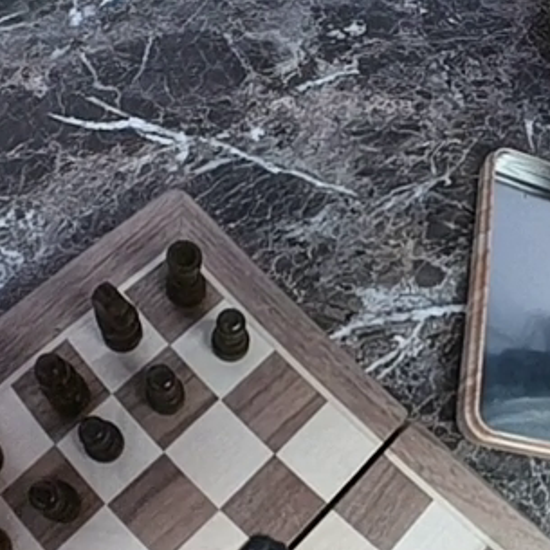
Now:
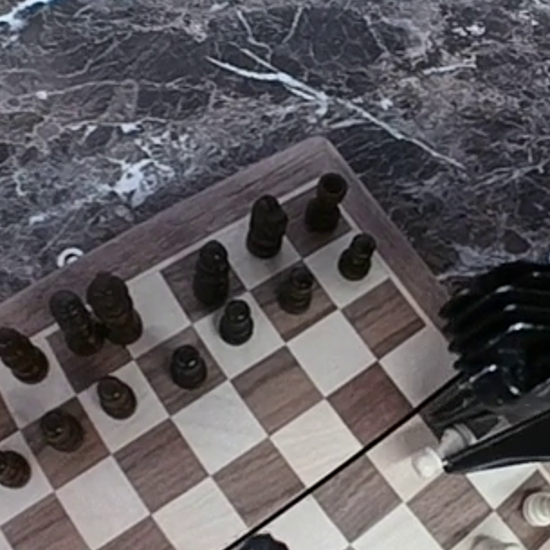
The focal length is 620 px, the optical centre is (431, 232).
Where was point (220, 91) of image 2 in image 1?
[66, 151]
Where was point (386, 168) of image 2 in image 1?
[264, 211]
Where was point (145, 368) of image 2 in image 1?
[13, 503]
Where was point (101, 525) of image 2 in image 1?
out of view
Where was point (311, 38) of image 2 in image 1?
[164, 71]
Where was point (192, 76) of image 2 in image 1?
[34, 139]
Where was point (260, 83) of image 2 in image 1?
[110, 134]
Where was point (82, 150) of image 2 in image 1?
out of view
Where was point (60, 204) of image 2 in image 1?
out of view
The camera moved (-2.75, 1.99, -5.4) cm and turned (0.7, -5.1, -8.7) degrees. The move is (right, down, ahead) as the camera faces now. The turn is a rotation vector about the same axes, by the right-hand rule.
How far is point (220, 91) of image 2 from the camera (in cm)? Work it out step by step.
In image 1: (66, 151)
Lens distortion: too large to triangulate
Estimated depth ≈ 34.4 cm
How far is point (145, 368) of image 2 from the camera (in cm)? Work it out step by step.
In image 1: (13, 503)
Lens distortion: too large to triangulate
Estimated depth ≈ 24.2 cm
